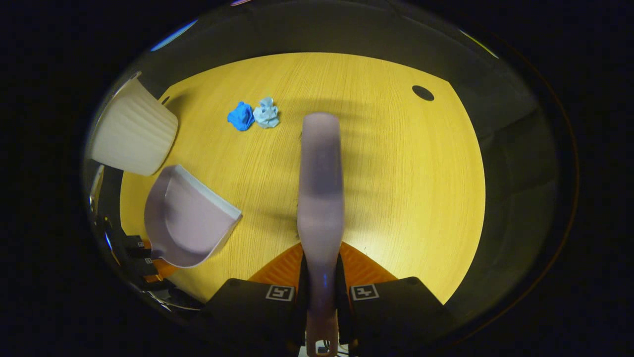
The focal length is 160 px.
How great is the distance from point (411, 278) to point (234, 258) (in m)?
0.233

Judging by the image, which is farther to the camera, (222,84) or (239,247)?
(222,84)

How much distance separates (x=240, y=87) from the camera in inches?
10.42

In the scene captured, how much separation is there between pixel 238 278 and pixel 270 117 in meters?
0.289

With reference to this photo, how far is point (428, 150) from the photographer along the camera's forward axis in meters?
0.211

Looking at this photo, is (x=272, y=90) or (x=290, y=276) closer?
(x=290, y=276)

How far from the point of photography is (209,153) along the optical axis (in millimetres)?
230

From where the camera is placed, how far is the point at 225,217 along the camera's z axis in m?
0.203

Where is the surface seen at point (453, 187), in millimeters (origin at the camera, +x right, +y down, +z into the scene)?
(233, 9, 196)

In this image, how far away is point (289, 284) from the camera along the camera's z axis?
0.245ft

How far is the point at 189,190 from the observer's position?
0.696 ft

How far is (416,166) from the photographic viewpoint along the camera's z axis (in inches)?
8.14

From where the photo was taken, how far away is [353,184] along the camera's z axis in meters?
0.207

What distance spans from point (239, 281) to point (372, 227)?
17.3 cm

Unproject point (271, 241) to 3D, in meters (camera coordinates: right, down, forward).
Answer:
(-0.064, 0.091, 0.196)

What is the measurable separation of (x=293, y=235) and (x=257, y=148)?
154mm

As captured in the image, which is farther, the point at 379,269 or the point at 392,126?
the point at 392,126
